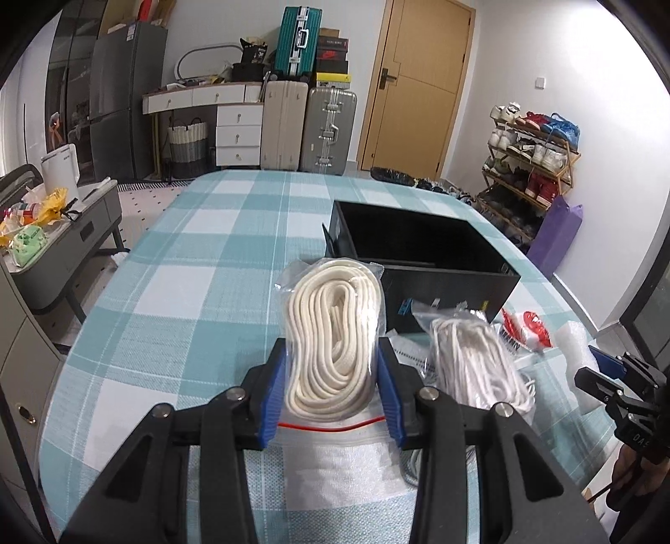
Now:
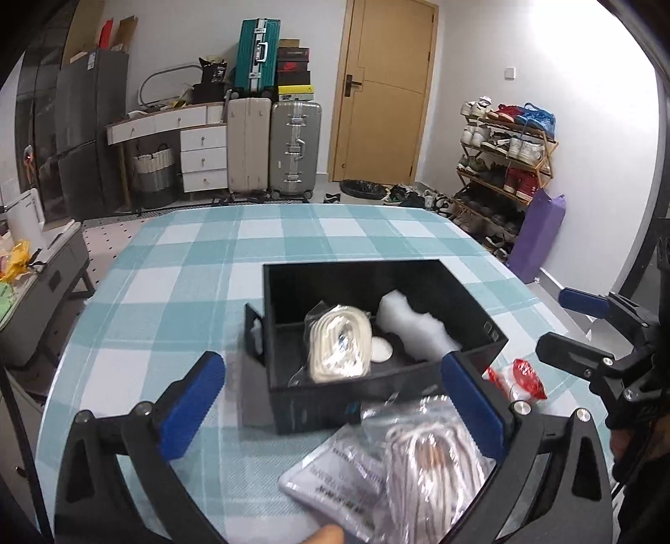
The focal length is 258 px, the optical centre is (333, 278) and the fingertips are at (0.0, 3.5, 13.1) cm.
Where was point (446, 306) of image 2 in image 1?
[470, 256]
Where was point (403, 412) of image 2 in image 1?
[443, 313]
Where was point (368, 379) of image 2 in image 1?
[423, 272]
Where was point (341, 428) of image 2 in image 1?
[390, 331]
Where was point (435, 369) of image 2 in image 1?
[466, 278]
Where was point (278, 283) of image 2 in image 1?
[348, 215]
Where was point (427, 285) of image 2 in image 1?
[455, 240]
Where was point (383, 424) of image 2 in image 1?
[430, 316]
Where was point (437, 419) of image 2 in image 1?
[468, 321]
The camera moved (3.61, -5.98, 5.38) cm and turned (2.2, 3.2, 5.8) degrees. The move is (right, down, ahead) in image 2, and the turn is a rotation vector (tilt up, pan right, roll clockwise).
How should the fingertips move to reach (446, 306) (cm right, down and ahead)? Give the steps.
Match in image 1: (470, 256)
Lens distortion: too large to triangulate
Estimated depth ≈ 23.9 cm
Right of the camera ≈ 11.3 cm
Down from the camera ≈ 2.8 cm
From the fingertips = (right, down, depth) - fingertips = (11.3, 2.8, 23.9) - (0.0, 3.5, 13.1) = (11.3, -0.7, 10.8) cm
Between the fingers? no
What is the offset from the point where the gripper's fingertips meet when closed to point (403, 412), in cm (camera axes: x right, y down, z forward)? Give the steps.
Match in image 1: (443, 313)
Lens distortion: too large to triangulate
Estimated depth ≈ 14.9 cm
Right of the camera ≈ 4.6 cm
Down from the camera ≈ 8.8 cm
From the fingertips = (right, down, depth) - fingertips = (4.6, 8.8, 14.9) - (0.0, 3.5, 13.1) = (4.6, 5.3, 1.8) cm
Between the fingers? no
